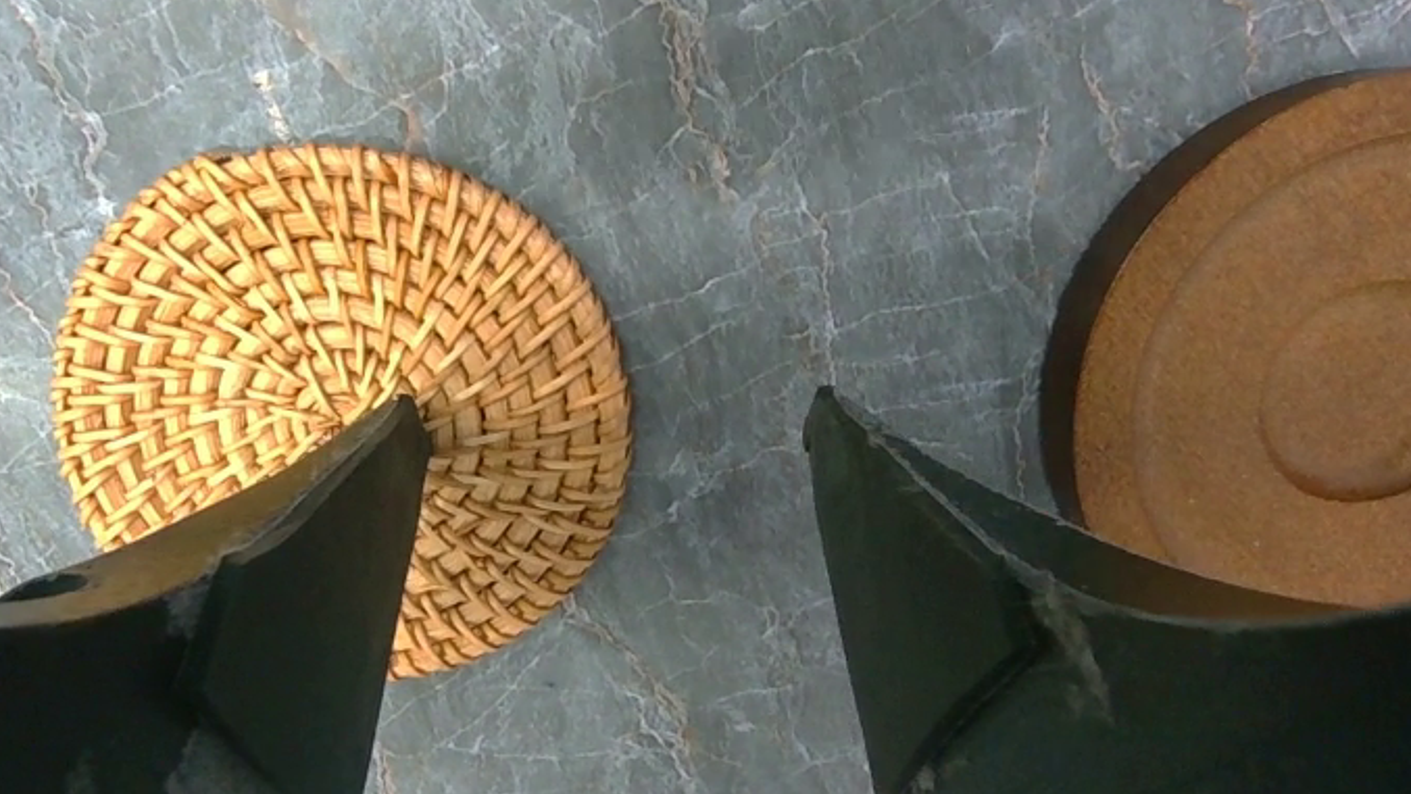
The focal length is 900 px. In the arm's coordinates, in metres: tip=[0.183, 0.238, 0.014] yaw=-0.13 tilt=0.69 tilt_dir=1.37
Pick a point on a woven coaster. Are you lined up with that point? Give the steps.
Woven coaster: pixel (290, 290)
Going straight down, the gripper lands at: (615, 402)
Gap right in the picture ≈ -0.055 m
Gap up in the picture ≈ 0.020 m
Picture right, in the arm's axes = (cos(yaw), sin(yaw)) = (cos(-0.13), sin(-0.13)) = (0.992, -0.130)
Picture up, in the arm's axes = (-sin(yaw), cos(yaw)) = (0.130, 0.992)
Move = gap right × picture right + gap up × picture up = -0.055 × (0.992, -0.130) + 0.020 × (0.130, 0.992) = (-0.052, 0.027) m
Goal = tip + move = (0.183, 0.238) + (-0.052, 0.027) = (0.131, 0.265) m
Length of the move = √((-0.052)² + 0.027²) = 0.059 m
Lined up (within 0.02 m)? 0.059 ≥ 0.02, so no
